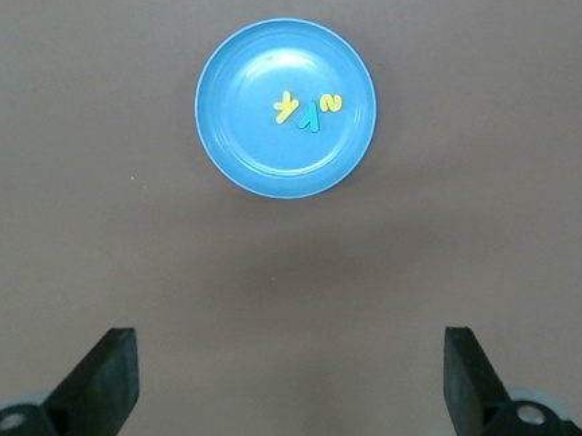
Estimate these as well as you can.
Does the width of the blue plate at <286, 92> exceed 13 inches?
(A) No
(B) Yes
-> A
